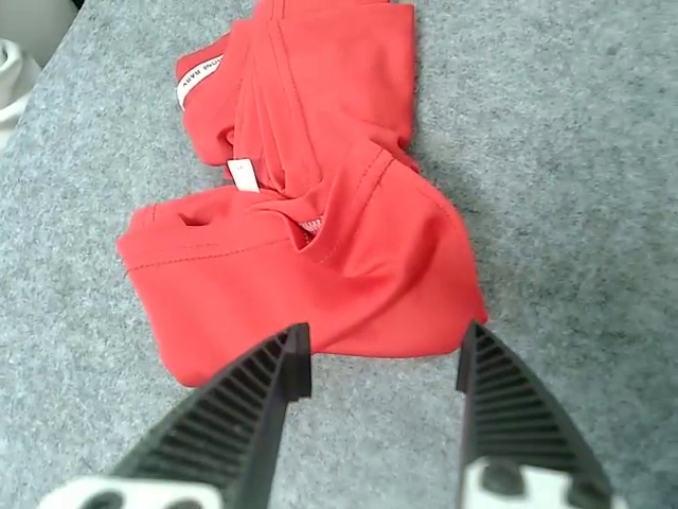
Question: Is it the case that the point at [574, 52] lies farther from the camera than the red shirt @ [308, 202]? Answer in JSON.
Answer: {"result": true}

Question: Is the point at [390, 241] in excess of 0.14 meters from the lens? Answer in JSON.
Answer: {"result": true}

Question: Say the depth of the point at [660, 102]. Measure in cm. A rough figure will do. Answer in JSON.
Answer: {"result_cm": 23}

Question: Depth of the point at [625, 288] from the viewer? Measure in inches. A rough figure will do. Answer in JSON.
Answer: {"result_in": 9}

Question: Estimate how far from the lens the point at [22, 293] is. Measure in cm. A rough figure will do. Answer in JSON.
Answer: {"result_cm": 28}

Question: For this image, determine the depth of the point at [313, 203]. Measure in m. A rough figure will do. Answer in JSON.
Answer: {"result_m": 0.20}

